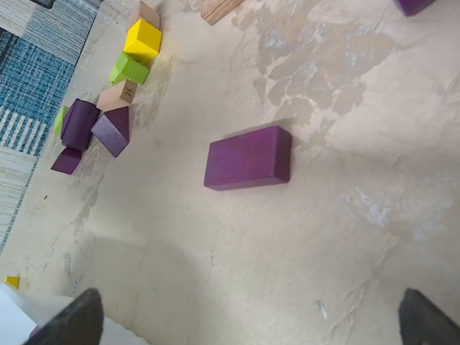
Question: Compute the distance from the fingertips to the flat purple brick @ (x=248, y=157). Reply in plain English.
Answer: My estimate: 0.095m.

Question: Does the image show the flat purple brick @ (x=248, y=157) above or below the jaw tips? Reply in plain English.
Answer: The flat purple brick @ (x=248, y=157) appears above the jaw tips in the image.

